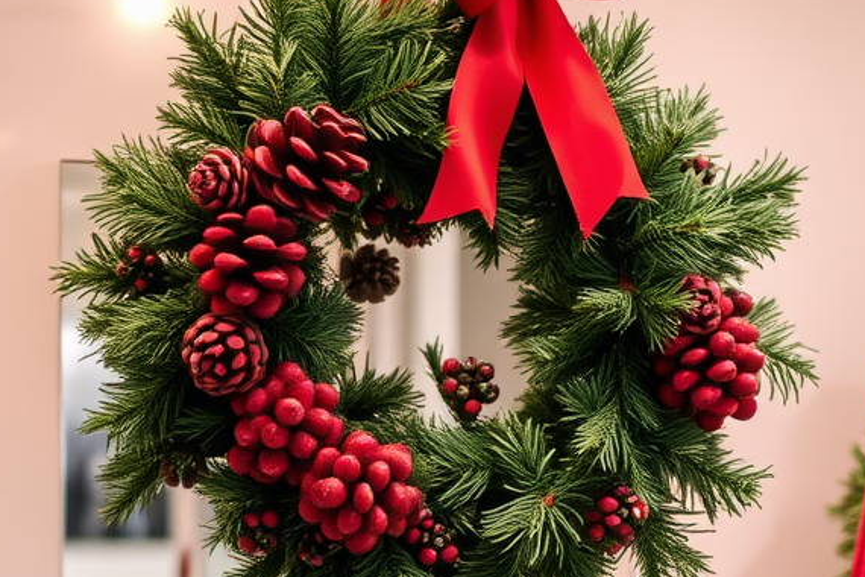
measured depth of the christmas wreath at (316, 252)	1.62m
